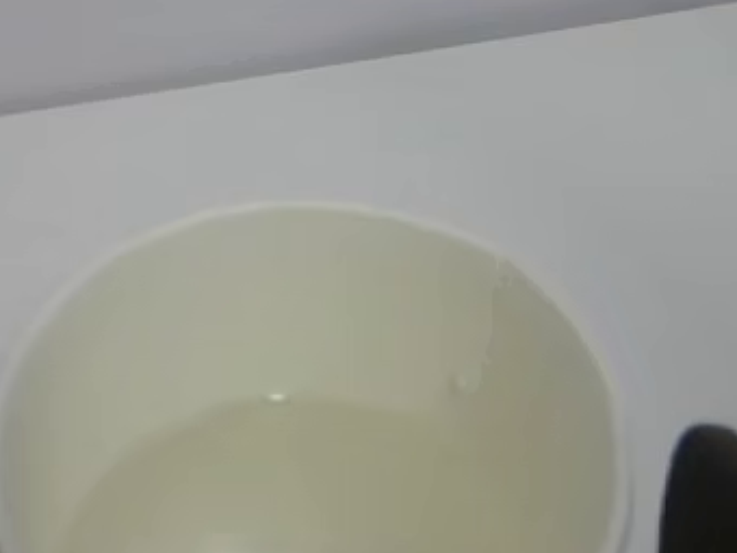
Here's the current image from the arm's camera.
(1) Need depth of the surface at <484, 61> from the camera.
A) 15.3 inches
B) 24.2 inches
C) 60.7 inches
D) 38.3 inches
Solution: A
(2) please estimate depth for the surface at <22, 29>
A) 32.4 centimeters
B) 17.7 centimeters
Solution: A
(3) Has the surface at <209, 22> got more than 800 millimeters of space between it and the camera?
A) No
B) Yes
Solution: A
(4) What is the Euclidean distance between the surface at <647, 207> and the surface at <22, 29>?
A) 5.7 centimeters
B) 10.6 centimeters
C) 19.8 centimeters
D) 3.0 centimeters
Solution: C
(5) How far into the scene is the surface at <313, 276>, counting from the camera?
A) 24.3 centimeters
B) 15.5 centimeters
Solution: B
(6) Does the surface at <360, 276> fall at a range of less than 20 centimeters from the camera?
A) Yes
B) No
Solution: A
